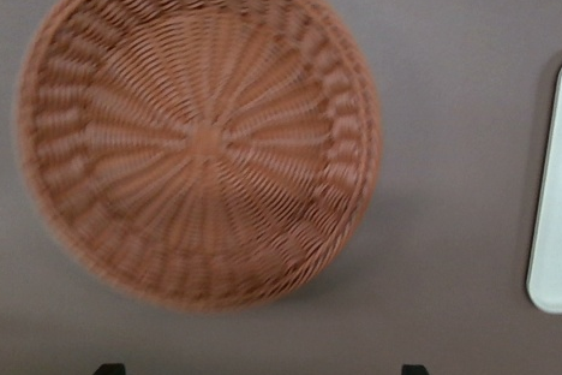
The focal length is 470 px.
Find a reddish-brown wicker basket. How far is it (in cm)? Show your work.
Pixel: (198, 114)
Endpoints: (18, 127), (378, 127)
Size in the image = 378 - 18 = 360 px
Physical size ≈ 28.8 cm
Distance = focal length × physical size / size in the image = 470 × 28.8 / 360 = 37.6 cm
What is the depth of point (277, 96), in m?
0.412
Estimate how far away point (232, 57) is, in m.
0.400
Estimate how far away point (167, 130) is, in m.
0.413
